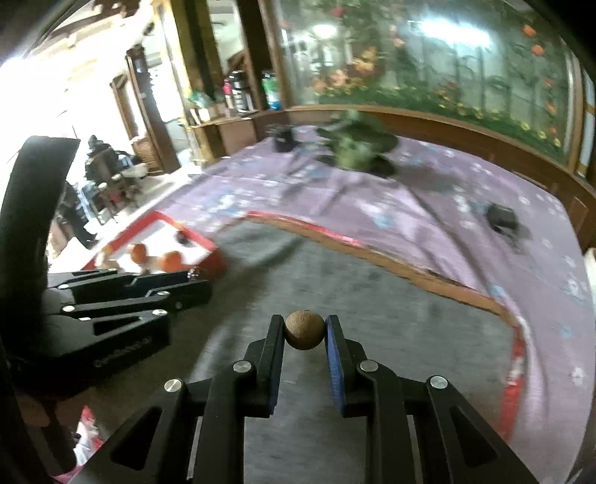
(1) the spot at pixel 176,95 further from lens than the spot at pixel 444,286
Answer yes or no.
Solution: Yes.
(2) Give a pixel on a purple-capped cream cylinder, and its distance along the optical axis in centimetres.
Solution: I can't see the purple-capped cream cylinder here.
